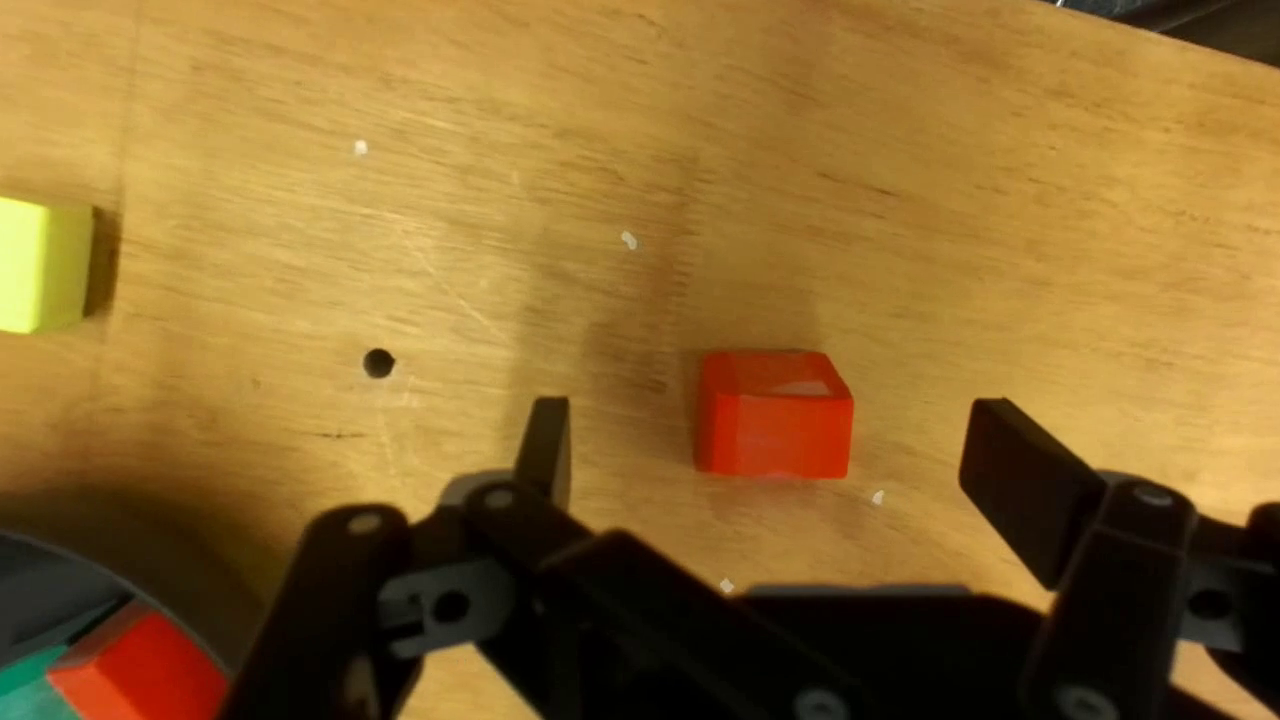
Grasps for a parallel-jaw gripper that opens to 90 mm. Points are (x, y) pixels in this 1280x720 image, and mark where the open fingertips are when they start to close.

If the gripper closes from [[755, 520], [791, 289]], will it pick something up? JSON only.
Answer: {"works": true}

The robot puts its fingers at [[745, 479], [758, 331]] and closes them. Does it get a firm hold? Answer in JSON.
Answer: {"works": true}

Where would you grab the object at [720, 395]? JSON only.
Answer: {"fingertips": [[760, 487], [766, 322]]}

